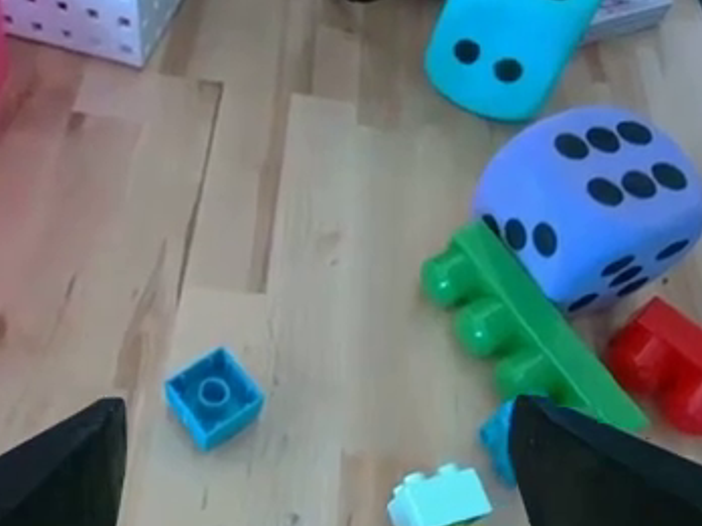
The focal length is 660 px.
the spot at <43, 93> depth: 0.386 metres.
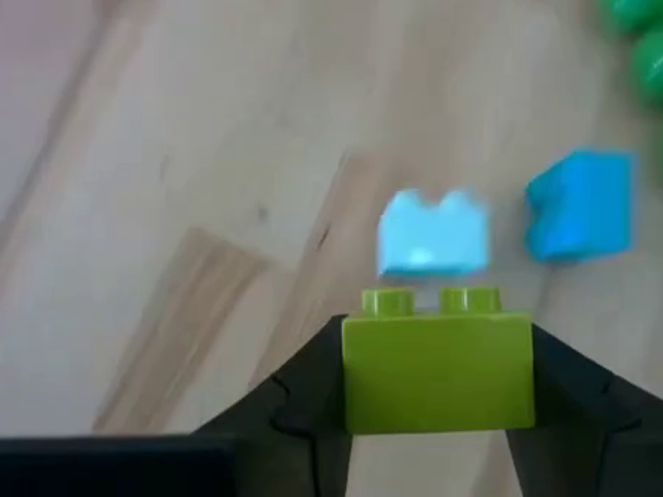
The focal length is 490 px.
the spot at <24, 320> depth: 0.175 metres.
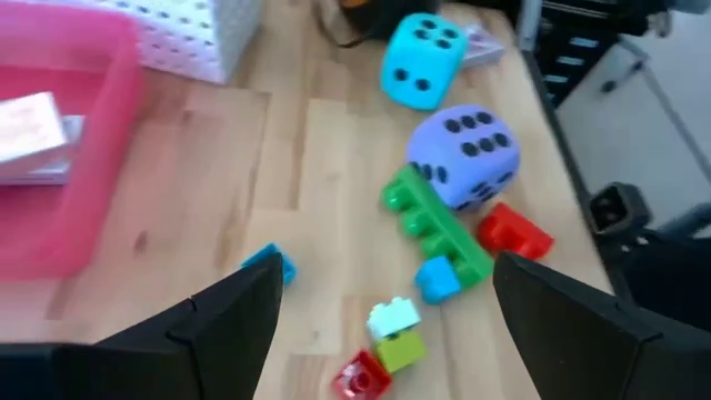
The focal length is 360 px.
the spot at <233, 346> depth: 0.073 metres.
